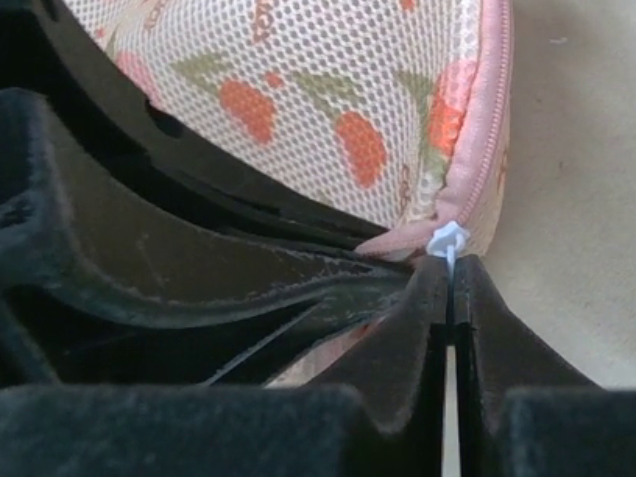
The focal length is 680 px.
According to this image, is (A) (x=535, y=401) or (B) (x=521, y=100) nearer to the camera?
(A) (x=535, y=401)

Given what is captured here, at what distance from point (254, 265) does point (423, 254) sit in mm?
48

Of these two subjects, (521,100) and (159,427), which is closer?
(159,427)

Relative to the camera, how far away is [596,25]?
20.5 centimetres

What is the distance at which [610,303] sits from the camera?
200 millimetres

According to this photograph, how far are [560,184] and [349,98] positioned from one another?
0.078 m

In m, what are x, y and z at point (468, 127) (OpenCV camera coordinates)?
(0.033, -0.025, 0.145)

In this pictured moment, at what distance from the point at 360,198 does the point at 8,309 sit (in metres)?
0.118

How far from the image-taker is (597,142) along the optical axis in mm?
204

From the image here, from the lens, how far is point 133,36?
22.4cm

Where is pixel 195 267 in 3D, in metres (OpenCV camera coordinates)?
(-0.018, 0.004, 0.108)

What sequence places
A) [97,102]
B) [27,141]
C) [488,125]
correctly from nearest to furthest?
[27,141], [97,102], [488,125]

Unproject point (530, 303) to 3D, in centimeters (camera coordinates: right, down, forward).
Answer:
(7.1, 2.2, 21.6)

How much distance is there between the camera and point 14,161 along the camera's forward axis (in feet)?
0.244

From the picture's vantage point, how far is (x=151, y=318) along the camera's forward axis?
0.094 m

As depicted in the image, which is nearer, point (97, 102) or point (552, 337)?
point (97, 102)

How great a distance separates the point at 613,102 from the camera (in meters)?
0.201

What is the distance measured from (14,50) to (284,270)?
0.058 meters

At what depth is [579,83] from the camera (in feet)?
0.682

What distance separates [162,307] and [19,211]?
27 millimetres

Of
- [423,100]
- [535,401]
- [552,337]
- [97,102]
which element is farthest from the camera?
[552,337]

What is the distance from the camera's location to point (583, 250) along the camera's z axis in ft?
0.675

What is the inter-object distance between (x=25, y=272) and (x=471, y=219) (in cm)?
9.8
